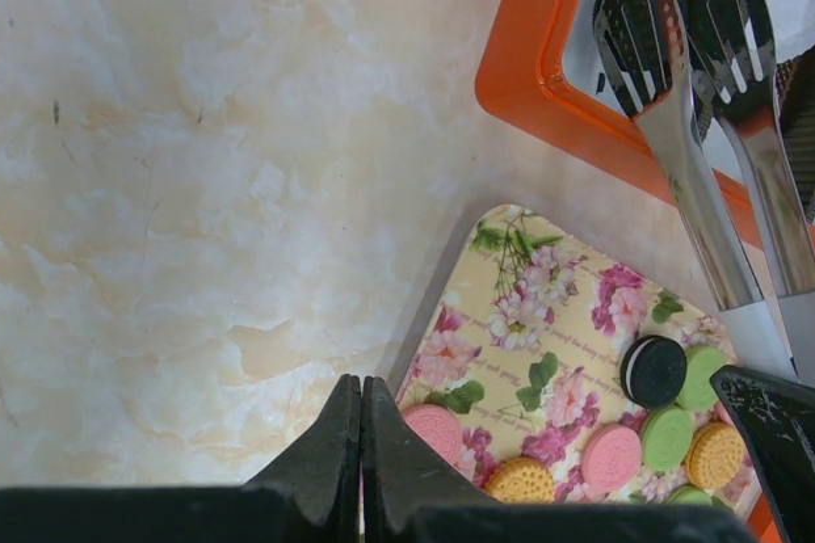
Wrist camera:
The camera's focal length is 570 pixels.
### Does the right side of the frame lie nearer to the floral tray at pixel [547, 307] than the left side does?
yes

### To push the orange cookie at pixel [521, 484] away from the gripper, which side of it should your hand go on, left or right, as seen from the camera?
left

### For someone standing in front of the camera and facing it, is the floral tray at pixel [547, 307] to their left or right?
left

